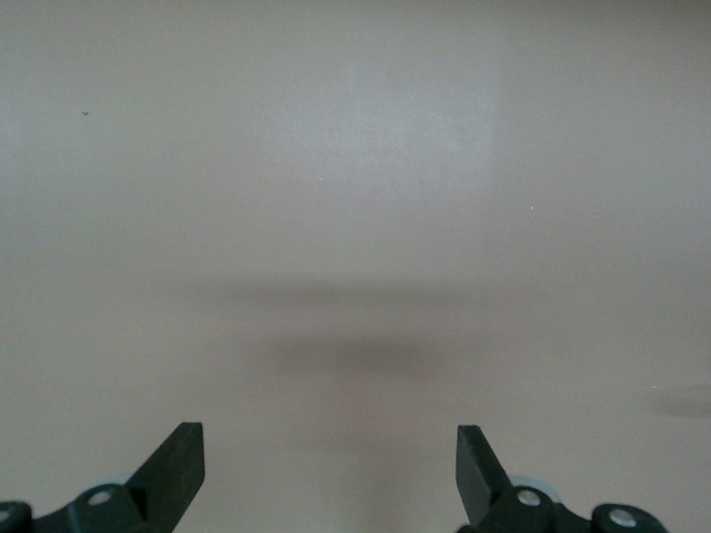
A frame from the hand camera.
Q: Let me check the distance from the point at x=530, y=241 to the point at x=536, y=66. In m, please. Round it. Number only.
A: 0.22
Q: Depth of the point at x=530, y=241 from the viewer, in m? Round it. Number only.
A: 0.56
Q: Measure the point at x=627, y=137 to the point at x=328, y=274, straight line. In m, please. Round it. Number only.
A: 0.42
